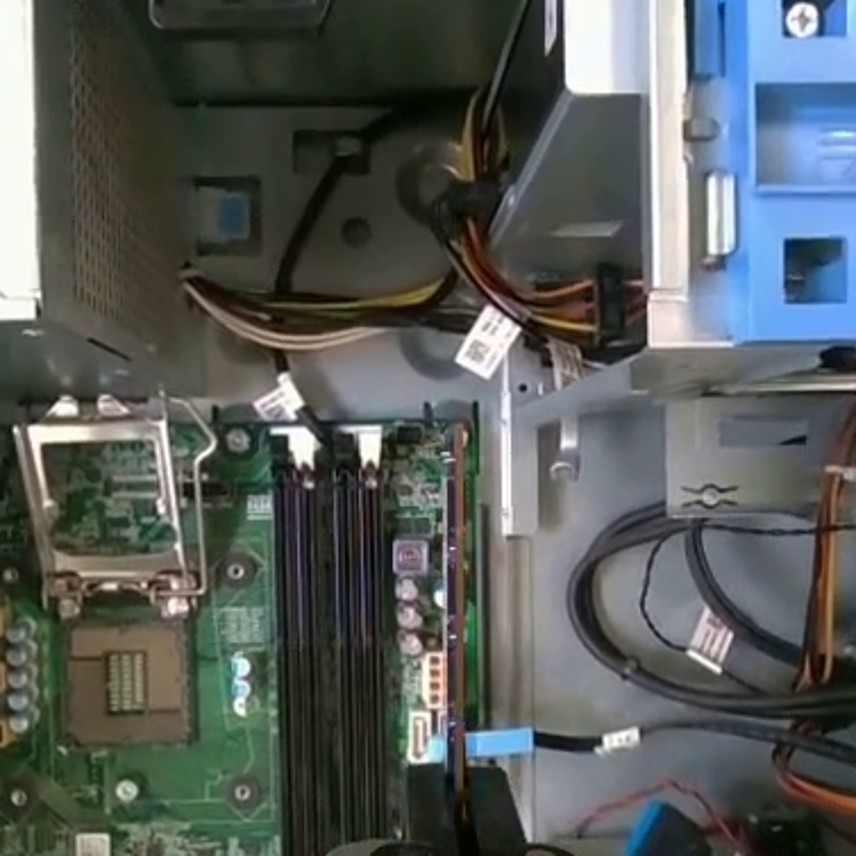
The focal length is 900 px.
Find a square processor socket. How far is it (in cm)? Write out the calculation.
Position in the image: (132, 682)
Endpoints: (67, 685), (190, 681)
Size in pixels = sqrt((190 - 67)**2 + (685 - 681)**2) = 123 px
Physical size ~ 4.0 cm
Depth = focal length * physical size / size in pixels = 900 * 4.0 / 123 = 29.3 cm
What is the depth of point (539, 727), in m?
0.320
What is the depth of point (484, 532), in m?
0.310
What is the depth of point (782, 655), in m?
0.282
